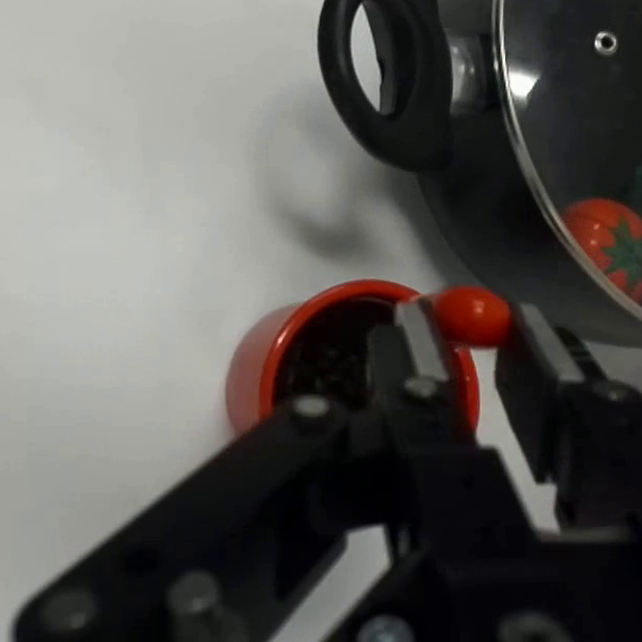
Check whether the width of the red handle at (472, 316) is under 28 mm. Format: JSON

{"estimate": true}

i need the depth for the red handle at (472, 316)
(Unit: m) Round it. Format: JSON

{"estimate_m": 0.16}

